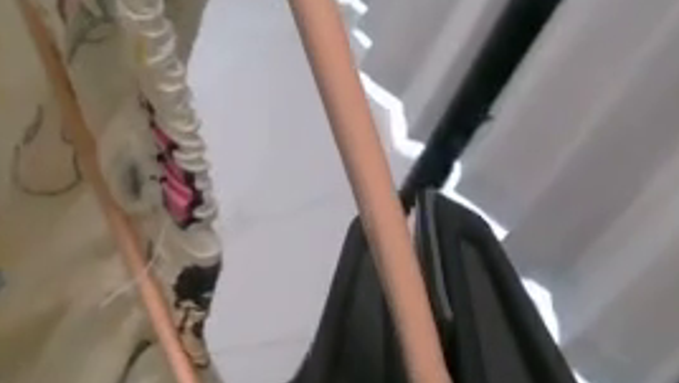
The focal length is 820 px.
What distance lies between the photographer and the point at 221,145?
4.943ft

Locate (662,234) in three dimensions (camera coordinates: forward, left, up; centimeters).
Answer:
(134.2, -52.6, -7.0)

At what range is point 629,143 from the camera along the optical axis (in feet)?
4.543

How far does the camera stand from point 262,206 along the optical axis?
1443 millimetres

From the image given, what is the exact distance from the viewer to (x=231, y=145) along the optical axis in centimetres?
151.4

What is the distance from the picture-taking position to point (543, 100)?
1540mm

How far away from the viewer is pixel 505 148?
1.633 meters

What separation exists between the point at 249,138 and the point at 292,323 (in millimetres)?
405

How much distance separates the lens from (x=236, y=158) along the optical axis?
1.499 metres

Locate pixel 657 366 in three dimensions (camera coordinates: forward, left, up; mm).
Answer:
(1363, -531, -292)

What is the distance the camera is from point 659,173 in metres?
1.343

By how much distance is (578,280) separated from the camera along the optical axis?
58.87 inches

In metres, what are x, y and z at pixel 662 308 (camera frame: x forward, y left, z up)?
(1.348, -0.531, -0.192)
